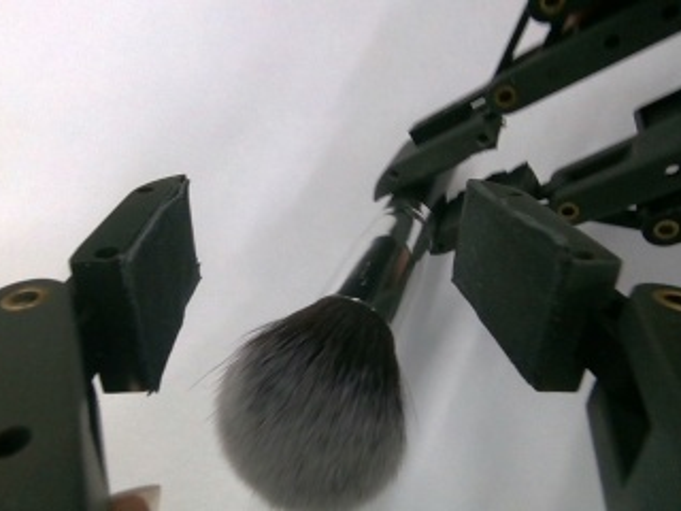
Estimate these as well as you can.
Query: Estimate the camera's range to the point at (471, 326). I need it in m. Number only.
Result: 0.197
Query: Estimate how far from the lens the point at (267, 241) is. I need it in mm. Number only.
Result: 212
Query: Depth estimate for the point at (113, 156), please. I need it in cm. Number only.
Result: 23.1
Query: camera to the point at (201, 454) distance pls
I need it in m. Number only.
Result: 0.180
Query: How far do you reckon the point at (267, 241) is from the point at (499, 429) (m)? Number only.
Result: 0.123
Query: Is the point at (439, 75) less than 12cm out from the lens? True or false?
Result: False.
